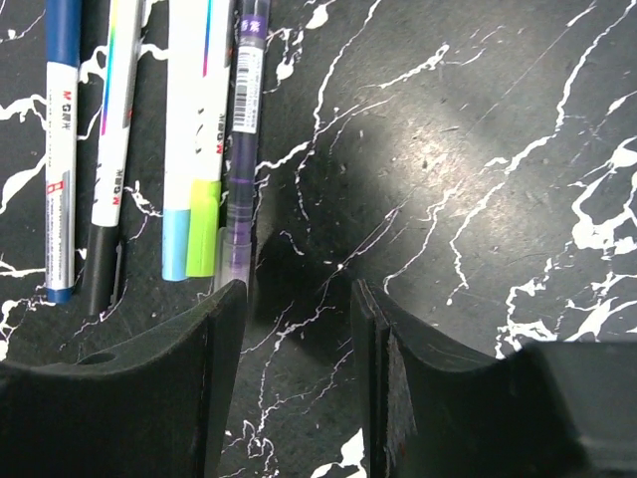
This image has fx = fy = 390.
Input: How big is the sideways gap from the hand to the purple pen seen at [251, 54], and which way?
Output: left: 0.6 inches
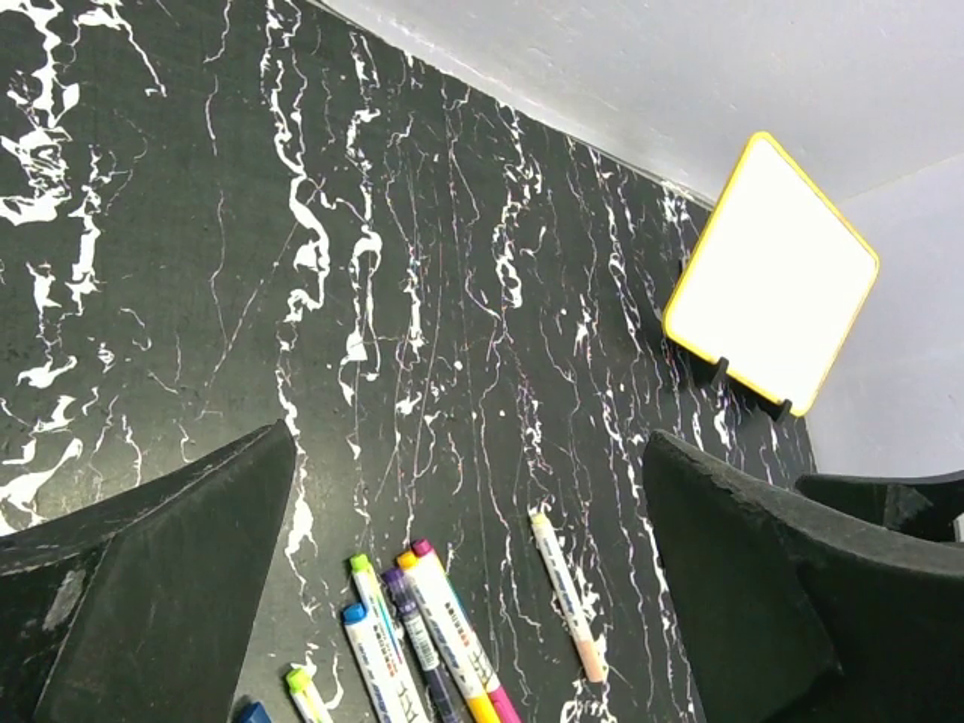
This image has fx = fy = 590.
Input: How big is the sideways gap from the hand to the pen group seen at [427, 603], and which way?
Output: left: 0.9 inches
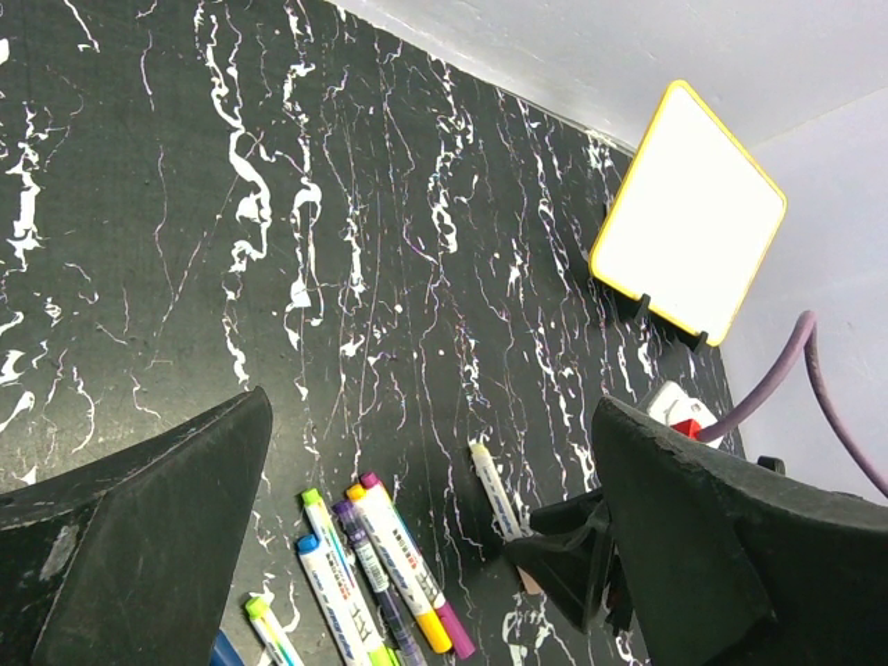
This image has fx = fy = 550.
Input: How big is the sideways gap from the hand to the pen group seen at [383, 547], and which way?
Output: left: 1.2 inches
